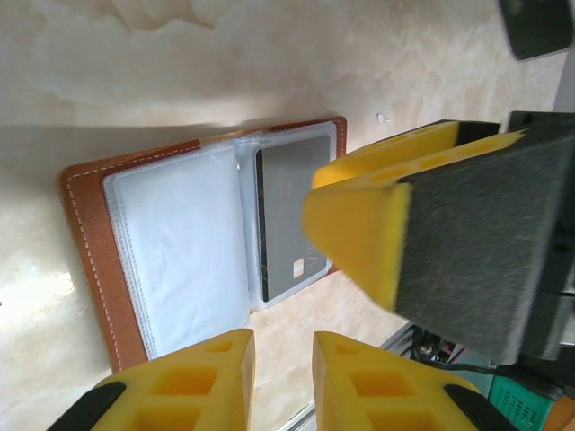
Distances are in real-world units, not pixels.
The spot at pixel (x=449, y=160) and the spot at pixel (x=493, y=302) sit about 38 mm from each other.
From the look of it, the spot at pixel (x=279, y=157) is 176 mm from the camera.
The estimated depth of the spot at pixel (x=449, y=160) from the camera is 91 mm.
